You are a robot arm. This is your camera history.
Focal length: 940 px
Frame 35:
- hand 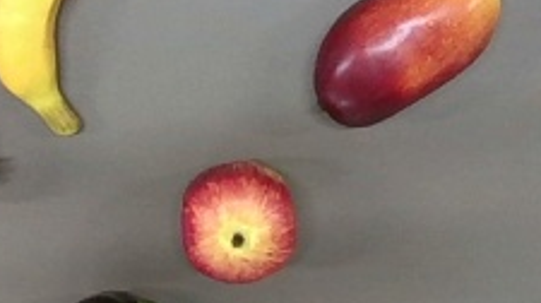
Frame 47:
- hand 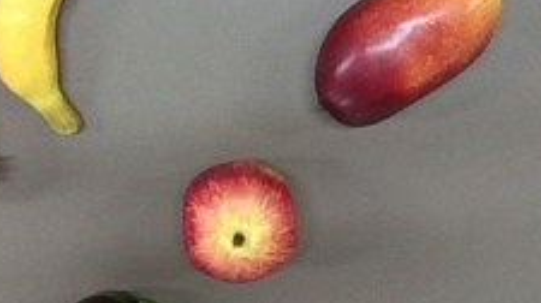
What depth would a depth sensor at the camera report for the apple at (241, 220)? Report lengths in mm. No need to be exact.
About 520mm

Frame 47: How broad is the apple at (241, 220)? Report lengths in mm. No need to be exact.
About 64mm

